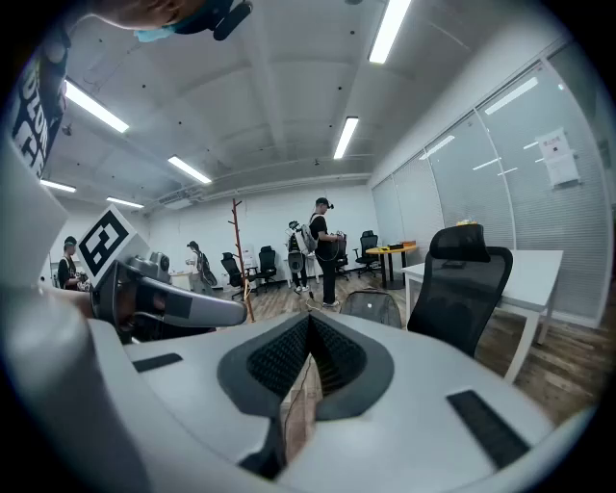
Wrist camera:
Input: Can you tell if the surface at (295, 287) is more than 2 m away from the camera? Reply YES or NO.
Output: YES.
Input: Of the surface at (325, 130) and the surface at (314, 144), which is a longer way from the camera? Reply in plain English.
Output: Between the surface at (325, 130) and the surface at (314, 144), the greater distance from the camera belongs to the surface at (314, 144).
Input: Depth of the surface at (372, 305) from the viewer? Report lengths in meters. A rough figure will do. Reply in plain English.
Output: The camera is separated from the surface at (372, 305) by 0.7 m.
